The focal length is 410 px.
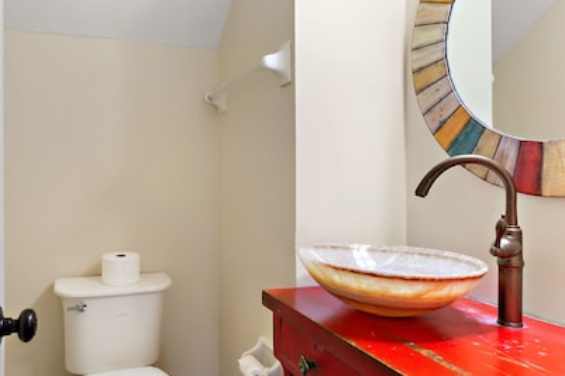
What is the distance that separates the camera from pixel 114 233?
168 centimetres

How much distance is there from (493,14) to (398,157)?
17.6 inches

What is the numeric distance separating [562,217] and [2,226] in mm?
1116

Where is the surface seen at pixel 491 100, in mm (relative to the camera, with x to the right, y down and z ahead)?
(513, -222, 1125)

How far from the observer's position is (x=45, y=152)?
1552 millimetres

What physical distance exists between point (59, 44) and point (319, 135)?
1176 mm

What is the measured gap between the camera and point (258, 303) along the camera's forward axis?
1445 mm

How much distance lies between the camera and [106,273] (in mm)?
1527

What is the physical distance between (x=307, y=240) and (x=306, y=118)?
1.16ft

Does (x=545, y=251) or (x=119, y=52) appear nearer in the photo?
(x=545, y=251)

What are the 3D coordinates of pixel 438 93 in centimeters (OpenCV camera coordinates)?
(43, -27, 124)

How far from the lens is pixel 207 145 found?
1.85m

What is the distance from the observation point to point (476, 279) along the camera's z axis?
33.4 inches

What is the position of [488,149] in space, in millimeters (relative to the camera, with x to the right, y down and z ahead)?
(498, -96, 1108)

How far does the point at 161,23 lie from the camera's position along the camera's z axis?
1691 millimetres

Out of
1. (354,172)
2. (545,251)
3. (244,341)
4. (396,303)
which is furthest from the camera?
(244,341)

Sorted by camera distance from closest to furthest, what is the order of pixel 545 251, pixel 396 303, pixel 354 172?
pixel 396 303 < pixel 545 251 < pixel 354 172

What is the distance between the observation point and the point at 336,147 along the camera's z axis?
126 cm

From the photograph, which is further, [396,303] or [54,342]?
[54,342]

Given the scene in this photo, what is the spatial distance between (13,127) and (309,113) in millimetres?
1190

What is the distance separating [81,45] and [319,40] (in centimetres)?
104

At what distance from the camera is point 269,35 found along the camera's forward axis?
136cm

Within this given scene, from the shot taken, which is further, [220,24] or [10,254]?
[220,24]
